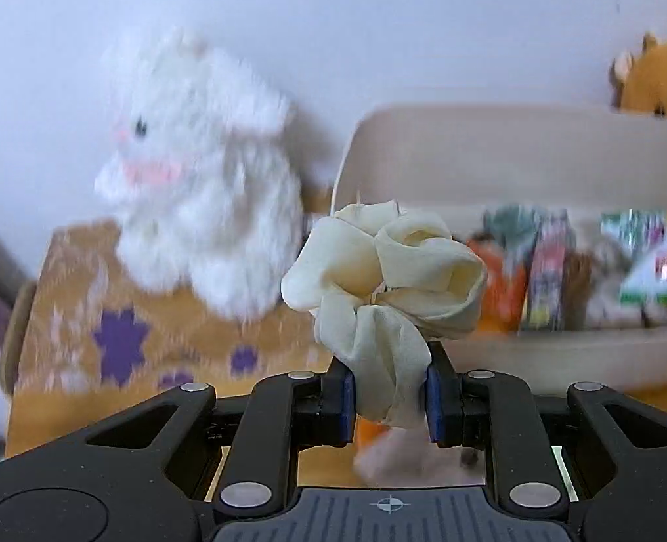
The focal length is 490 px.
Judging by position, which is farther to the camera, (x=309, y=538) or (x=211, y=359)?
(x=211, y=359)

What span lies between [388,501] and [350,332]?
0.207 feet

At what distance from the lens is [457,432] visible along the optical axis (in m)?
0.102

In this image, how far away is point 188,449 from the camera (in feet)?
0.271

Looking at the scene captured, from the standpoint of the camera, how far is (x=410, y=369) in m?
0.124

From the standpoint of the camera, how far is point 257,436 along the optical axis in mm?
83

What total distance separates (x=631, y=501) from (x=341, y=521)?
0.131 feet

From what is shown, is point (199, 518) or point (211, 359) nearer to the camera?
point (199, 518)

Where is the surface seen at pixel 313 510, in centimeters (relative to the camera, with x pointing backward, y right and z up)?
(-6.2, -0.4, -3.3)

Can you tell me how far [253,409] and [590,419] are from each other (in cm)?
6.5

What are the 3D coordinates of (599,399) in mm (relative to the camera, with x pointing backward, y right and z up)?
(-86, 53, -27)

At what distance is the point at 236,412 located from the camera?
0.098m

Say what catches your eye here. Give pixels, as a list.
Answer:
- cream fabric scrunchie [387, 275]
- white plush rabbit [196, 167]
- beige storage bin [524, 121]
- yellow patterned box [130, 331]

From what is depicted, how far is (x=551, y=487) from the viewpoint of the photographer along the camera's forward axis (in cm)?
6.1

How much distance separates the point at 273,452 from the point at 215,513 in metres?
0.018

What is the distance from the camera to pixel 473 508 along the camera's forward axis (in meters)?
0.060

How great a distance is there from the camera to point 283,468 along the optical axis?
0.239 feet
